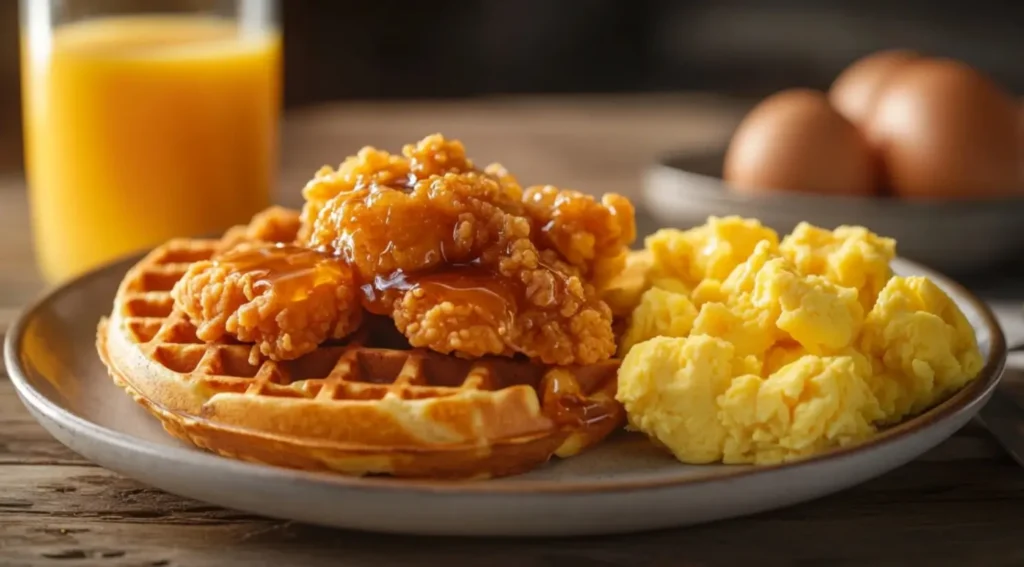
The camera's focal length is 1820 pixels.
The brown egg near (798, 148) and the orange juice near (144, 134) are 23.2 centimeters apart.
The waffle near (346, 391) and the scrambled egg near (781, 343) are 10.7 centimeters apart.
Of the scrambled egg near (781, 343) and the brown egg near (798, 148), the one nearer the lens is the scrambled egg.
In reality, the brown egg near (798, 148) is 3.6 centimeters wide.
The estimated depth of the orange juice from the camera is 64.3 centimeters.
